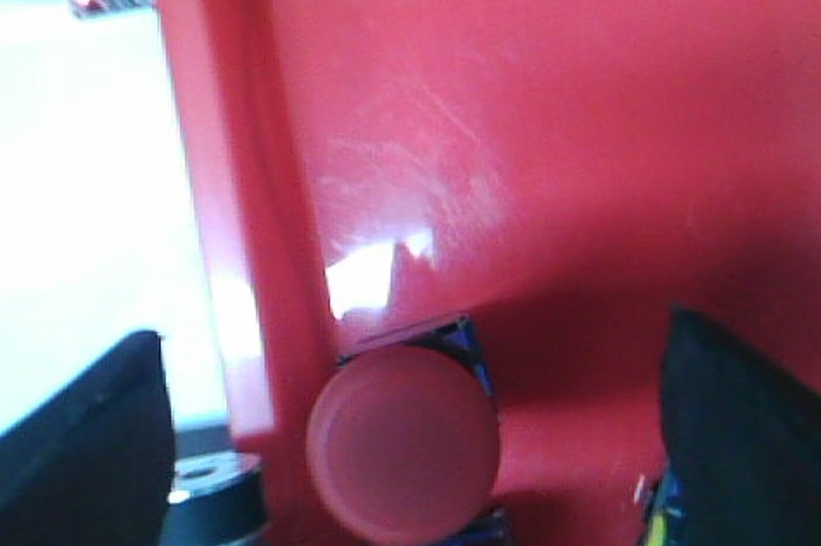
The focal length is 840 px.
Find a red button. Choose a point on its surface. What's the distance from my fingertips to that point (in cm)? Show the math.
Where the fingertips would meet: pixel (425, 386), depth: about 11.7 cm
Red button: pixel (405, 429), depth: about 16.5 cm
Forward = object depth - fingertip depth = 16.5 - 11.7 = 4.8 cm
Right of the fingertips: about -0.4 cm
Down from the fingertips: about 2.1 cm
Straight-line distance = sqrt(forward^2 + right^2 + down^2) = sqrt(4.8^2 + (-0.4)^2 + 2.1^2) = 5.3 cm
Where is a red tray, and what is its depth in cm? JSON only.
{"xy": [562, 54], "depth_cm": 24.5}
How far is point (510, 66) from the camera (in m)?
0.247
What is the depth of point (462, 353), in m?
0.219
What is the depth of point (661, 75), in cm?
24.2
